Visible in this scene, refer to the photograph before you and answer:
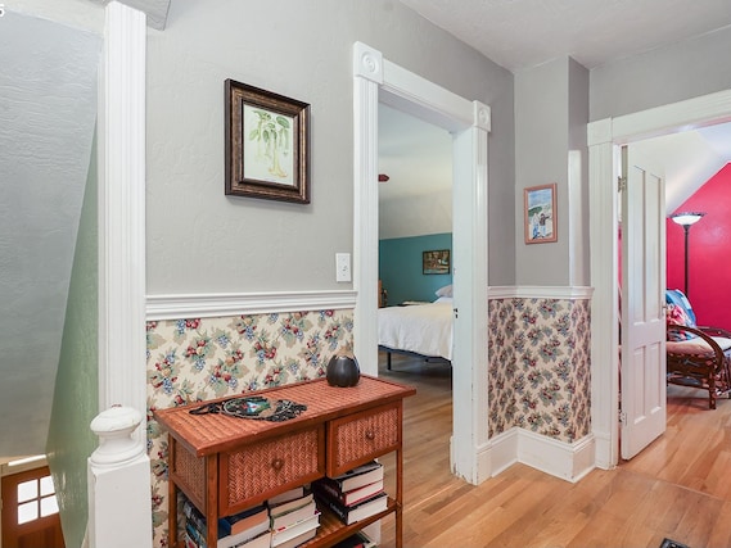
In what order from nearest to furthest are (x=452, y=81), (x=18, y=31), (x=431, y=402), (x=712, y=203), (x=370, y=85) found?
(x=18, y=31) → (x=370, y=85) → (x=452, y=81) → (x=431, y=402) → (x=712, y=203)

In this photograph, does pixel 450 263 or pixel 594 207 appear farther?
pixel 450 263

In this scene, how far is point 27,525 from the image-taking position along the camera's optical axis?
12.7 feet

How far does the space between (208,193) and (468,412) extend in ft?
6.13

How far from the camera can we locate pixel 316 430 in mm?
1324

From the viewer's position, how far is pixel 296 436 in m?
1.27

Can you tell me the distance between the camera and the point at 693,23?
2.23 m

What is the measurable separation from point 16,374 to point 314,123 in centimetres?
215

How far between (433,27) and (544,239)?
1.38 metres

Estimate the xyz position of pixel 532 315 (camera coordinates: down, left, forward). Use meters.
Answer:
(0.26, -1.05, 2.68)

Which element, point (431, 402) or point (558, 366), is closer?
point (558, 366)

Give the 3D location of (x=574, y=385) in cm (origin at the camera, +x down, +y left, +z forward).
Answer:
(66, -124, 254)

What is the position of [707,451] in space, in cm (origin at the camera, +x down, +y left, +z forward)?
(120, -231, 291)

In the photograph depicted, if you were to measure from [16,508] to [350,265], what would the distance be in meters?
4.25

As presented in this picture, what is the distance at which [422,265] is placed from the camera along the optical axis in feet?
24.7

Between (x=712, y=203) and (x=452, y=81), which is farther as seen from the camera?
(x=712, y=203)

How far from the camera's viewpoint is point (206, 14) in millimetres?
1464

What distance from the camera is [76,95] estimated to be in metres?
1.37

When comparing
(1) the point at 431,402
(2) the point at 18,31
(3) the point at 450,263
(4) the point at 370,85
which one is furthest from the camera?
(3) the point at 450,263

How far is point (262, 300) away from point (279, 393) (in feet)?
1.13

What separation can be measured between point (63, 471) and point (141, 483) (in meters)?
1.74

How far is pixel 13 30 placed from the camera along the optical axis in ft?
3.85

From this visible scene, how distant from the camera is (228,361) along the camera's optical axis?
1497 mm
